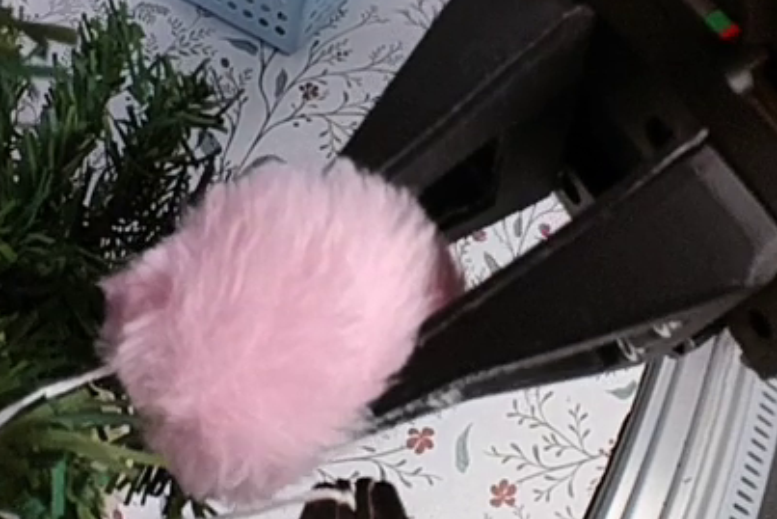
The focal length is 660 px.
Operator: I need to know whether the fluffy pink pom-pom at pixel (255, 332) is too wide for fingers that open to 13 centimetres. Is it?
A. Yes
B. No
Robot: B
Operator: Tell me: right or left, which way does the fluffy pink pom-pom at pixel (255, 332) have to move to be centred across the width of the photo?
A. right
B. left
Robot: A
